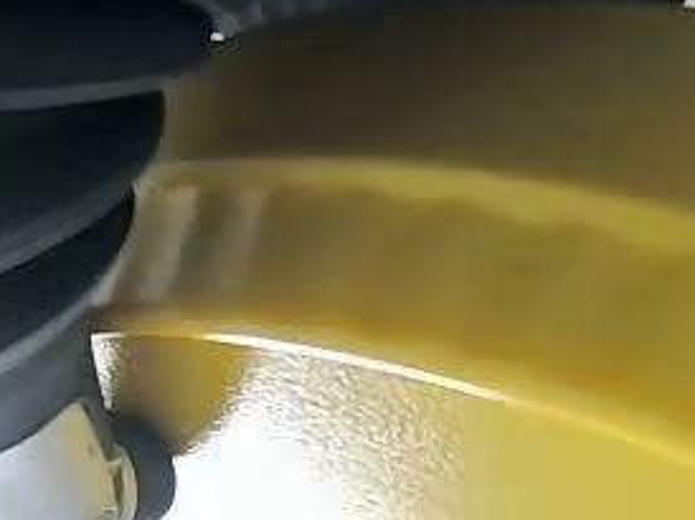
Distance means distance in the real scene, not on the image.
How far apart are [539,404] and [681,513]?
0.043 meters

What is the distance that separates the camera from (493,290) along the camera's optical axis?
61 mm

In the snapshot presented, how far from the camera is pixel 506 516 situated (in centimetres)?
10.5

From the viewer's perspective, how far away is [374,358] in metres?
0.063

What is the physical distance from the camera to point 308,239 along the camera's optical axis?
70 millimetres

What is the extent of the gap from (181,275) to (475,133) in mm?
30

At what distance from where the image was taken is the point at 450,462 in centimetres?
10.3

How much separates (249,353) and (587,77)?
0.058m

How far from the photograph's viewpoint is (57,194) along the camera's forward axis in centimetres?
5.9

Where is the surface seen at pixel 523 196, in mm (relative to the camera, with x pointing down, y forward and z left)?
(-5, 63, -14)

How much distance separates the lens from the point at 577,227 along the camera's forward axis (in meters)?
0.060

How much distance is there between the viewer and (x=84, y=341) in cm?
8.1

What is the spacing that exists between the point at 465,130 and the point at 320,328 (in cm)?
2.1

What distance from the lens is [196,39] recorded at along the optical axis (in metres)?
0.067

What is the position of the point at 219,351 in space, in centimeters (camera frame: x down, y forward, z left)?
(1.3, 11.1, 1.8)

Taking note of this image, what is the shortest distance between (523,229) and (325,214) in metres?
0.018

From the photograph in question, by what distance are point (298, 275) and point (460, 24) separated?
0.029m

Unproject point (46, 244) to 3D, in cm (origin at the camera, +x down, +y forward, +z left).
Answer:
(-0.1, 6.1, 2.3)
